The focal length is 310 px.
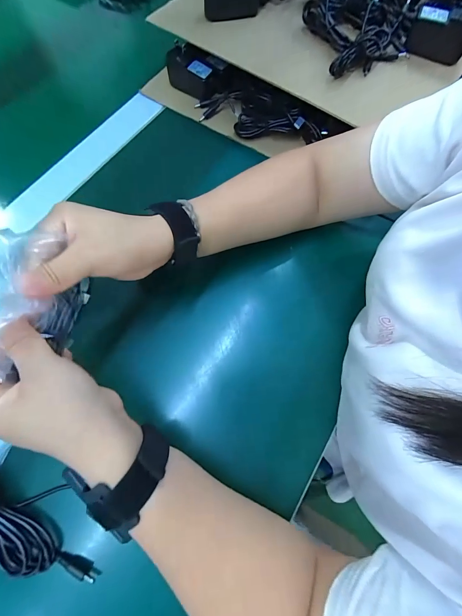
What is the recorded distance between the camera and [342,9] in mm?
376

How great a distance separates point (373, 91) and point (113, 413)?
46.5 centimetres

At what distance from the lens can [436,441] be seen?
0.535 feet

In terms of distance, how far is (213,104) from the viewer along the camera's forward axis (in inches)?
16.51

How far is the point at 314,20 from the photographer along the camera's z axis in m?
0.369

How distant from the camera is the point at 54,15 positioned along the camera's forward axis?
66.4 cm

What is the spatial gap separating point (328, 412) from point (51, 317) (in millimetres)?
263

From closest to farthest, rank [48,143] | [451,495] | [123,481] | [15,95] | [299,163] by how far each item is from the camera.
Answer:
1. [451,495]
2. [123,481]
3. [299,163]
4. [15,95]
5. [48,143]

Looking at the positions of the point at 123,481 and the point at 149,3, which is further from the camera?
the point at 149,3

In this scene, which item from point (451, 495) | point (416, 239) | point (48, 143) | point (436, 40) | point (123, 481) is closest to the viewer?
point (451, 495)

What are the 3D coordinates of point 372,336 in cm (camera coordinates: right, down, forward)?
(12.2, 2.3, 26.8)

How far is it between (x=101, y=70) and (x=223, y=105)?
26.86 inches

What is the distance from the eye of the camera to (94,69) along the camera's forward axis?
2.720 feet

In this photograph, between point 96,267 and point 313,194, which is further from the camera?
point 313,194

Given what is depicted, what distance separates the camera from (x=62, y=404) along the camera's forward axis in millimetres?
194

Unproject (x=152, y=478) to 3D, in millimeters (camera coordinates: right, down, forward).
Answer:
(-50, 106, 200)

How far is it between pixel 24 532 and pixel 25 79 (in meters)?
1.035

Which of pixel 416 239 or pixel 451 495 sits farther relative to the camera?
pixel 416 239

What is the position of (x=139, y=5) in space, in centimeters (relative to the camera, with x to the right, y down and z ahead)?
(-18.0, -59.6, 55.6)

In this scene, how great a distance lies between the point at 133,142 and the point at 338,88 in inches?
10.88

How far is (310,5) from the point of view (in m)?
0.366

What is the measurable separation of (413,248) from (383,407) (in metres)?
0.112

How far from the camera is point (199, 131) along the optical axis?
417mm
